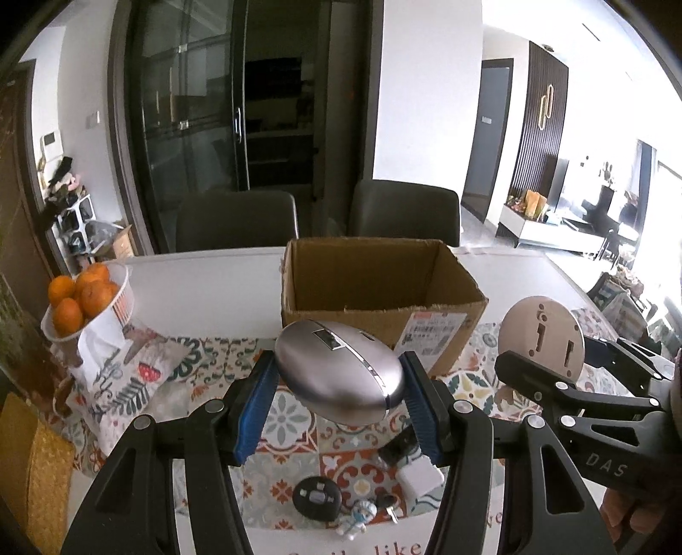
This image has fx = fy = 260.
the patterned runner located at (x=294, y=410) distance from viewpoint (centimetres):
32.2
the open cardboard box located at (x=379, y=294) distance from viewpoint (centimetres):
43.1
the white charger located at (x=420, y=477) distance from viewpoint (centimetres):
22.7
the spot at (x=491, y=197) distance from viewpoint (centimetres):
255.1
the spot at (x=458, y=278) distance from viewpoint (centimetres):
33.8
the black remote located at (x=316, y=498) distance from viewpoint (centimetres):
21.0
